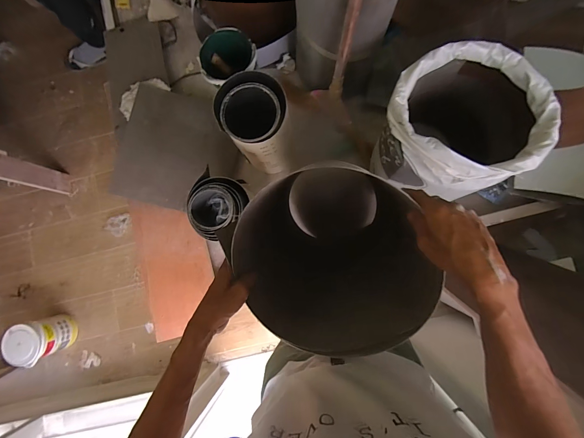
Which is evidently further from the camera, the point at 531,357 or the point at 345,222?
the point at 345,222

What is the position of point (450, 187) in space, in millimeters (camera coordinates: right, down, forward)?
(346, -69, 628)

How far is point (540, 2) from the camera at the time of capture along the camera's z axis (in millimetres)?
1044

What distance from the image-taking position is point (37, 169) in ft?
4.721

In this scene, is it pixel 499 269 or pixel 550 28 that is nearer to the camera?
pixel 499 269

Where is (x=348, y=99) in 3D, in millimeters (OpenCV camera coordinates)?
(183, -384, 928)

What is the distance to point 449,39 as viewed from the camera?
82.0 centimetres

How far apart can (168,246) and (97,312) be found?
0.852m

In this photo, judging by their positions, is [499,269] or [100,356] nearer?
[499,269]

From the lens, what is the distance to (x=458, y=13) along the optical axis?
78.6 cm

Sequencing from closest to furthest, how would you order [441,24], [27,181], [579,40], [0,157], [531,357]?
[531,357] < [441,24] < [579,40] < [0,157] < [27,181]

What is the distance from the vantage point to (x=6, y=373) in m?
1.433

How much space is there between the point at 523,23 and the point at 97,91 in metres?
2.037

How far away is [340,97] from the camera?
2.997 ft

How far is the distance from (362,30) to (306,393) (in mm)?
822

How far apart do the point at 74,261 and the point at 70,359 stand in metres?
0.496

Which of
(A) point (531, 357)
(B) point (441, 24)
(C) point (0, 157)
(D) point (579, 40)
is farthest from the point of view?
(C) point (0, 157)

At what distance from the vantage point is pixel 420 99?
3.017 ft

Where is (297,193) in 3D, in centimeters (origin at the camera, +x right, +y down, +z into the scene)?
(1.8, -8.8, 100.8)

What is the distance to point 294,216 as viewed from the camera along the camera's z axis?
40.04 inches

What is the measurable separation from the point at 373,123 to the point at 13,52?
2461 mm

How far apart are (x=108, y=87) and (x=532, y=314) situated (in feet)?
5.060

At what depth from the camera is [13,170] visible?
131.8cm
